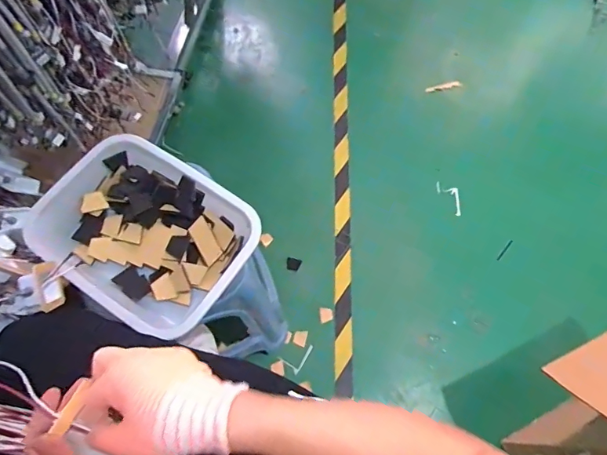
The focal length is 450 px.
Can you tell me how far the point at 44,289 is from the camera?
604 millimetres

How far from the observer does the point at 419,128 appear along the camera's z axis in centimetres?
143.7

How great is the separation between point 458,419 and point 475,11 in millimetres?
1491

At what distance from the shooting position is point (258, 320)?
105.9 centimetres

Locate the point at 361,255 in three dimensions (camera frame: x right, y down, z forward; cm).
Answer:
(16.2, 7.7, 124.9)

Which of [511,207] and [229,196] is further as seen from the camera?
[511,207]

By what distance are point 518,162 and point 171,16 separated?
42.57 inches

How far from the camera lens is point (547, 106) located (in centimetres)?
177.5

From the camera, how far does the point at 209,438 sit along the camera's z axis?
12.20 inches

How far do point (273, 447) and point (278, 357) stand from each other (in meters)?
0.782

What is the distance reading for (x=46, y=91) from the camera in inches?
30.98

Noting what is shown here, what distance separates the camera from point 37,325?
58.2 cm

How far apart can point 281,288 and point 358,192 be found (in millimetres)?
351

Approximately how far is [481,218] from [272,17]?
1389 mm

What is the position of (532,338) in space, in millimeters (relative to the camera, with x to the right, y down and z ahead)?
(571, 277, 1128)

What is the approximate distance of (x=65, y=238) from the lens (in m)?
0.727

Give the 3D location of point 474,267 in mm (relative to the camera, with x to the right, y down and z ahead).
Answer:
(462, 107, 1225)

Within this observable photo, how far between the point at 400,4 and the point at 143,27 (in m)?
1.066

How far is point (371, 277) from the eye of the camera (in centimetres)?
124.6

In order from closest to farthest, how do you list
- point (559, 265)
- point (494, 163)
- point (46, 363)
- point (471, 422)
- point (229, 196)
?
point (46, 363)
point (229, 196)
point (471, 422)
point (559, 265)
point (494, 163)

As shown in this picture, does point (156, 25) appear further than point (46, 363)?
Yes

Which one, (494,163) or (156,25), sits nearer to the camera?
(156,25)

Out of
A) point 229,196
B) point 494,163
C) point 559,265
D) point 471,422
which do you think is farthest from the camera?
point 494,163
